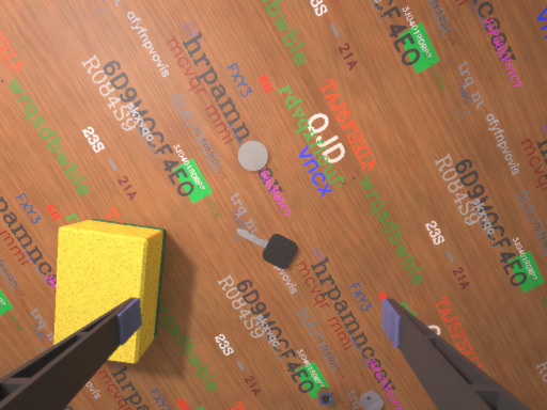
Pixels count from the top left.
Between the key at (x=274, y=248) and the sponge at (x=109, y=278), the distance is 128 millimetres.
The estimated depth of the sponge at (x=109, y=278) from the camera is 203 millimetres.
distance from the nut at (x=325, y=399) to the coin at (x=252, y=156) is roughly 232 millimetres
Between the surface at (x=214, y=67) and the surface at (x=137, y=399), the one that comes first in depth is the surface at (x=214, y=67).
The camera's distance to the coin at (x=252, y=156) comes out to 226 millimetres.
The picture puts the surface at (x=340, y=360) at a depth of 250 millimetres.
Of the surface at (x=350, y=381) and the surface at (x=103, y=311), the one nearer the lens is the surface at (x=103, y=311).
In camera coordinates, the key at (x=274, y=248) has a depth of 235 millimetres.
